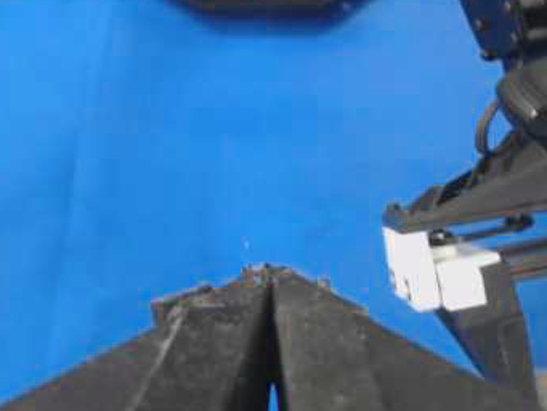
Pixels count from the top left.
Do you think pixel [305, 32] or pixel [283, 211] is closer to the camera? Answer in a sentence.
Answer:
Out of pixel [305, 32] and pixel [283, 211], closest to the camera is pixel [283, 211].
distance camera pixel [79, 0]
Round it. Answer in a sentence.
Answer:
Pixel [79, 0] sits 76 cm from the camera.
Pixel [414, 37] and pixel [464, 153]: which of them is farther from the lens? Answer in a sentence.
Answer:
Of pixel [414, 37] and pixel [464, 153], the more distant from the viewpoint is pixel [414, 37].
Work out how far pixel [129, 48] is from the camera's viewpoint. Round it. Answer in a sentence.
Answer:
Pixel [129, 48] has a depth from the camera of 71 cm.
depth of pixel [222, 256]
Round it. Answer in a sentence.
Answer:
The distance between the lens and pixel [222, 256] is 55 cm.
